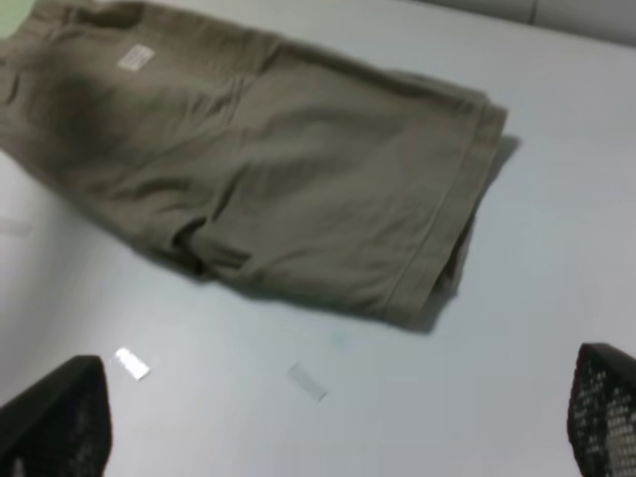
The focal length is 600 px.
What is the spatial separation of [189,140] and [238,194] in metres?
0.083

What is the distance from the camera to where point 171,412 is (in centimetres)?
39.7

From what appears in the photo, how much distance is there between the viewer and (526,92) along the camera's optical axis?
581 millimetres

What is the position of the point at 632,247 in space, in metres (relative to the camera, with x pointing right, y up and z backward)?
(0.240, -0.010, -0.465)

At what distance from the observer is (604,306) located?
434 mm

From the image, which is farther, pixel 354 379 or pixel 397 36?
pixel 397 36

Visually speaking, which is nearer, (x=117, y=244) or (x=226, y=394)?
(x=226, y=394)

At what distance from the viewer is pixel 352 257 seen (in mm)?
442

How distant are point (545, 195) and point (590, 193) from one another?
37 millimetres

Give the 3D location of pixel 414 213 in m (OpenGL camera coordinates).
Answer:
(0.074, 0.017, -0.472)

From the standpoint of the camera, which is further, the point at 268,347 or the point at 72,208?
the point at 72,208

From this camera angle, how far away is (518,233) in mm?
478

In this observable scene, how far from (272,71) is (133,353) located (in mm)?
301

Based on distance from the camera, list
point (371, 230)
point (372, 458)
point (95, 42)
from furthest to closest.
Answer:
point (95, 42) > point (371, 230) > point (372, 458)

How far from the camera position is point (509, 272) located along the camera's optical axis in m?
0.455

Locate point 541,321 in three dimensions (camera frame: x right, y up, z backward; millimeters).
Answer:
(157, -62, -429)

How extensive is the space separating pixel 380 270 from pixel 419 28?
0.337m

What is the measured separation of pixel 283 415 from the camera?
1.291 feet

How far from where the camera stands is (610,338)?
0.419 meters

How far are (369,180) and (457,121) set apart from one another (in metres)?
0.103

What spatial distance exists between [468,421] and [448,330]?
67 millimetres

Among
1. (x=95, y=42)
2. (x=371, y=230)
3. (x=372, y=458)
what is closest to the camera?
(x=372, y=458)

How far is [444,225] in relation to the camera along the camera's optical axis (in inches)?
18.38
